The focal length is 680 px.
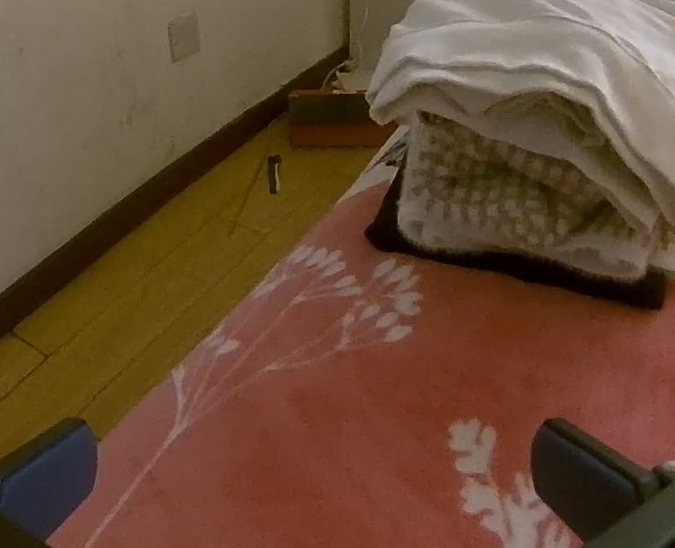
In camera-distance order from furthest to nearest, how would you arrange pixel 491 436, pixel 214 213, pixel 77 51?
1. pixel 214 213
2. pixel 77 51
3. pixel 491 436

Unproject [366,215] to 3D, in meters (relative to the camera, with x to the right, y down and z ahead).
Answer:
(0.020, -0.041, 0.468)

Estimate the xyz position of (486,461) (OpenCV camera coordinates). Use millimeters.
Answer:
(73, 91, 311)

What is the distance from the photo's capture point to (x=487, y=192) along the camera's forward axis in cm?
40.4

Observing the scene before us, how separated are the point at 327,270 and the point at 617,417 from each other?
198mm

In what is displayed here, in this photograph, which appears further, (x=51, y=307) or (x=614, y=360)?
(x=51, y=307)

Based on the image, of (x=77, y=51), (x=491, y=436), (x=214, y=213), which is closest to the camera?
(x=491, y=436)

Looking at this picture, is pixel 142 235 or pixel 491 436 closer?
pixel 491 436

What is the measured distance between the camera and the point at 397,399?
0.342 m

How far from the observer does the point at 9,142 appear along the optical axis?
1000 millimetres

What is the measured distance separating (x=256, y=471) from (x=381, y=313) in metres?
0.127

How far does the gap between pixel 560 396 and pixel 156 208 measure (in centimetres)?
117.8

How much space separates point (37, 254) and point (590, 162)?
105.0 centimetres

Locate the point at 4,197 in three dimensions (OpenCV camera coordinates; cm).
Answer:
(-56.5, -12.9, 103.1)

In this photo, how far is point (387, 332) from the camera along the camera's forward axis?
0.378 meters

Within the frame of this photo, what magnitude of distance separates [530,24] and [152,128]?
3.462ft

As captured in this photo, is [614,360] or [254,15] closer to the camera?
[614,360]

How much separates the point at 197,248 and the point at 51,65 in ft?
1.514

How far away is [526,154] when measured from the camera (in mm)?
381

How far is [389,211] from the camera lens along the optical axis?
18.02 inches

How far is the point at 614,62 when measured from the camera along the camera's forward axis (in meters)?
0.340

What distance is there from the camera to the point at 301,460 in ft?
1.025

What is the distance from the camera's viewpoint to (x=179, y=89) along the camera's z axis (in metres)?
1.310
